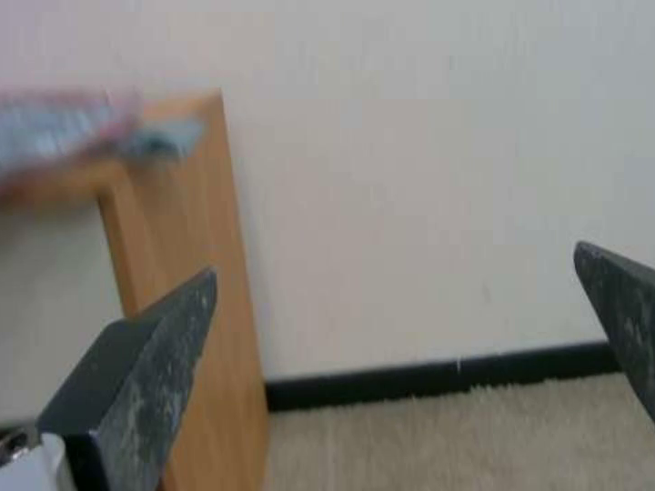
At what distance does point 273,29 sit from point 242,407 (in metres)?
0.41

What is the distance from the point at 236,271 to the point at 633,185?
25.08 inches

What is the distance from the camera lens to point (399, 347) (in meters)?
0.79

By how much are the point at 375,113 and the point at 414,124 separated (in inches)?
2.42

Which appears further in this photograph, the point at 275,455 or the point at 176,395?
the point at 275,455

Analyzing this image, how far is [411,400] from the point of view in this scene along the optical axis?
0.81 metres

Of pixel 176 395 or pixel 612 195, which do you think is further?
pixel 612 195

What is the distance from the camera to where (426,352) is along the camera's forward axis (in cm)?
79.0

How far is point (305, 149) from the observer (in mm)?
693

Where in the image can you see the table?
[188, 261]

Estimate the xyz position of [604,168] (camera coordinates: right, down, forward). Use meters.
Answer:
(0.446, -0.092, 0.680)

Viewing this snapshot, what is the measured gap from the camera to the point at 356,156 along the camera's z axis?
27.30 inches

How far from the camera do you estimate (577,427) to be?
27.91 inches

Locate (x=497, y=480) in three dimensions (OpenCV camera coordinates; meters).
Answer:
(0.257, 0.267, 0.662)

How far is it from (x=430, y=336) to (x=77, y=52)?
2.114 feet

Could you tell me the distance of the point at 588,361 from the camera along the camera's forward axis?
0.78 metres

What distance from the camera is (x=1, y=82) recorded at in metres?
0.68

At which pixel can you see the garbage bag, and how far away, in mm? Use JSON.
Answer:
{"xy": [16, 136], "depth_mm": 378}

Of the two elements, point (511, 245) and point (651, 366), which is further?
point (511, 245)
